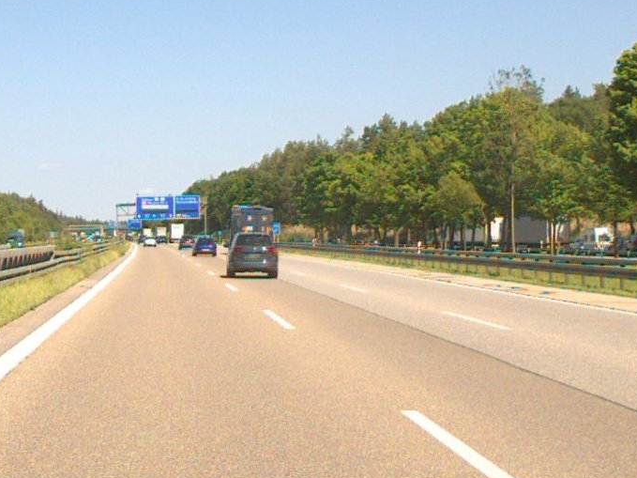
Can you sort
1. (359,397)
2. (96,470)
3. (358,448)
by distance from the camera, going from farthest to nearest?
(359,397)
(358,448)
(96,470)

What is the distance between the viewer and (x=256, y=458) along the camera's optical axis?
10.1 m

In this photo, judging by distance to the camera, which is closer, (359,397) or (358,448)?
(358,448)

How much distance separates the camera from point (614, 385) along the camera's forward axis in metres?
15.5

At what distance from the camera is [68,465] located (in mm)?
9793

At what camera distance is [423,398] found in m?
14.0

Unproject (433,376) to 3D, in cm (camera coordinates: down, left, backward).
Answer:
(139, -122, -1628)

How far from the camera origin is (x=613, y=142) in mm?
73737

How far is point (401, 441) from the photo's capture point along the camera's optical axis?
36.5 feet

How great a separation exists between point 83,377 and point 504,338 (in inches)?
325

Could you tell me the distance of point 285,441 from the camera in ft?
36.2

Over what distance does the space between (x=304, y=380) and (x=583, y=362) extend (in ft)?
14.1

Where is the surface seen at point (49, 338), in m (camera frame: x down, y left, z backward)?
(1.34, 3.78, -21.06)

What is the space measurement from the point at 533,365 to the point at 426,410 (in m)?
4.80

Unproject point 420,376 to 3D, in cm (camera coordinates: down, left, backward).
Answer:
(139, -108, -1627)

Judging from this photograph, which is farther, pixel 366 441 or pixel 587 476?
pixel 366 441

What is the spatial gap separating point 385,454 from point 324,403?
123 inches

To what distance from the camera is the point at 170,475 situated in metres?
9.32

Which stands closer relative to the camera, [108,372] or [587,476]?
[587,476]

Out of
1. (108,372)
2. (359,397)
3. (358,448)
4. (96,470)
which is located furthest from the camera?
(108,372)

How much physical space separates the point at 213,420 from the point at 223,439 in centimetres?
106

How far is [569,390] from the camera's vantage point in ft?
49.1

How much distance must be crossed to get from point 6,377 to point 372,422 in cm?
480
